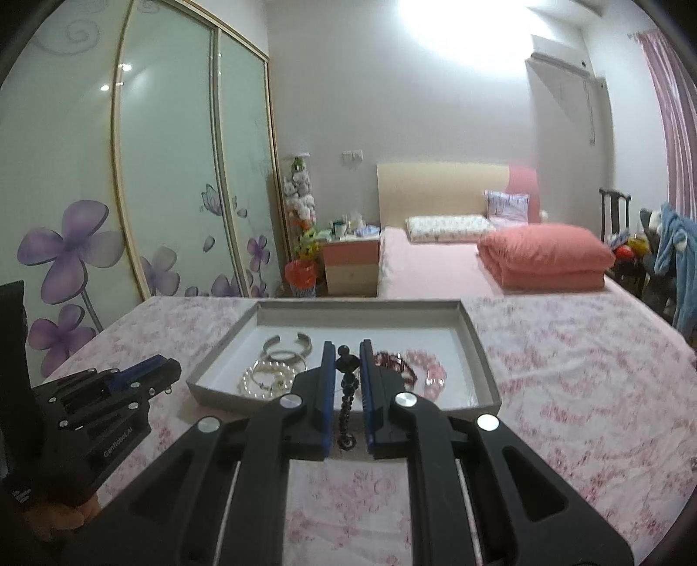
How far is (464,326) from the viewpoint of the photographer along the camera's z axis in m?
0.34

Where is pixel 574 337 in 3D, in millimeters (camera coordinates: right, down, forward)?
(342, 79, 289)

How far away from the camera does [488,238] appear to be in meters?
1.32

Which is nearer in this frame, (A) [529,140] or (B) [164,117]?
(B) [164,117]

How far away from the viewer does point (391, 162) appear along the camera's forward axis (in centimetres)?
206.3

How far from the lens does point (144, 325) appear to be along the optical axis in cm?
44.8

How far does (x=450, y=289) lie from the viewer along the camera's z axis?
1.16 meters

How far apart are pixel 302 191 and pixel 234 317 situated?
1.82 metres

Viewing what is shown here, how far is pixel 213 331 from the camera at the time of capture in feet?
1.35

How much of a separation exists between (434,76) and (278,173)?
1641 millimetres

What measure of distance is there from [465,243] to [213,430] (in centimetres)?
188.7

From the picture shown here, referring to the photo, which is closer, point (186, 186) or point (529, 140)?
point (186, 186)

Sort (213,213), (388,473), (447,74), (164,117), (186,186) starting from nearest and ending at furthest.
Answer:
(388,473), (164,117), (186,186), (213,213), (447,74)

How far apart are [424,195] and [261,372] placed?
207.9 centimetres

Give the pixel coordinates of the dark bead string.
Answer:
(346, 404)

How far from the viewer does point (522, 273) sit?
1039mm

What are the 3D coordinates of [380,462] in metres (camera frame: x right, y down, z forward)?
(0.029, 0.151, 0.190)

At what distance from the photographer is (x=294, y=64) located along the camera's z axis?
1.79m
